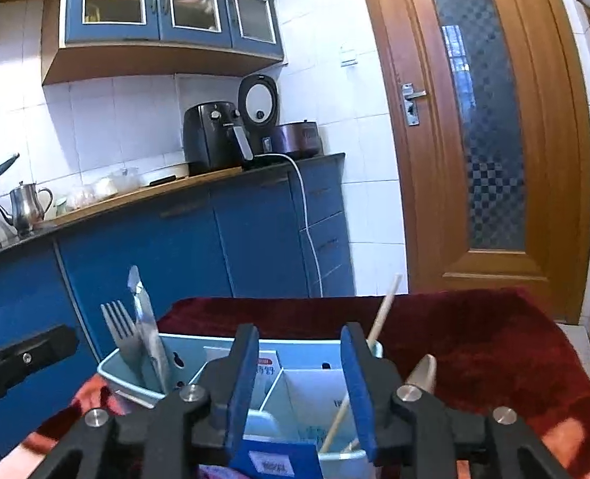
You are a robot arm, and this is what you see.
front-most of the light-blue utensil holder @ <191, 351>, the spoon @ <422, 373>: spoon
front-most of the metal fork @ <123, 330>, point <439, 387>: metal fork @ <123, 330>
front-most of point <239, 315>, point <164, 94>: point <239, 315>
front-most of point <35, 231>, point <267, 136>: point <35, 231>
